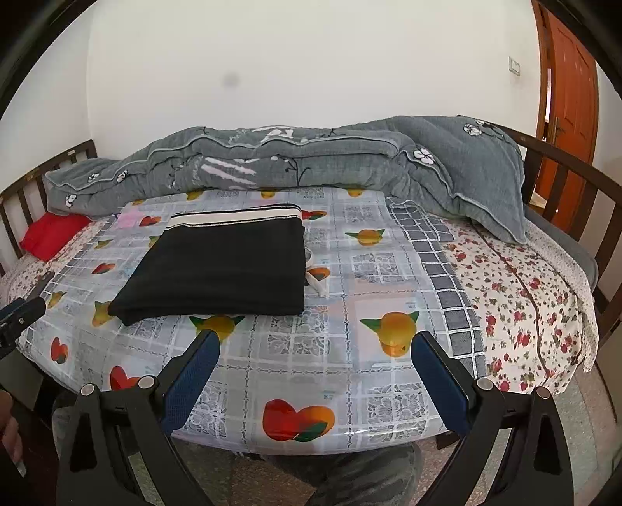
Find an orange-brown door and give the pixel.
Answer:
(570, 82)

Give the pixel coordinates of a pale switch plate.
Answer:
[514, 65]

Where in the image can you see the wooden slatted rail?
[564, 171]

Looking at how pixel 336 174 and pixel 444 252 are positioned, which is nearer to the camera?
pixel 444 252

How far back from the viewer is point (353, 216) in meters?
0.582

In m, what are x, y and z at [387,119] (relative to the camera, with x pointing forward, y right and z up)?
(0.736, 0.263, 0.532)

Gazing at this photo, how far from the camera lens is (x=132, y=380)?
234mm

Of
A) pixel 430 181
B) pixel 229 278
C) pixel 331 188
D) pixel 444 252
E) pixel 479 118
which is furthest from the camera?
pixel 479 118

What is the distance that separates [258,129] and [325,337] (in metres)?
0.721

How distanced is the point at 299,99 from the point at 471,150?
2.137 ft

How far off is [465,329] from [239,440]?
1.094 feet

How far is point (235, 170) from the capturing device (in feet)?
2.016

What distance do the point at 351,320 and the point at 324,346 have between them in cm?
5.2

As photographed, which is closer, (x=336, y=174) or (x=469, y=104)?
(x=336, y=174)

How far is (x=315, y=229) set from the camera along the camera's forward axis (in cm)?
53.0

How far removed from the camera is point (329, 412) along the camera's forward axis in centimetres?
23.9

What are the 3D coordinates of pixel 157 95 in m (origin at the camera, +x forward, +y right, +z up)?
(0.699, -0.711, 0.764)

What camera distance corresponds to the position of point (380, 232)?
1.649ft

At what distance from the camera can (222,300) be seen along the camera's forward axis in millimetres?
313

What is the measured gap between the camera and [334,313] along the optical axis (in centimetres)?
32.3
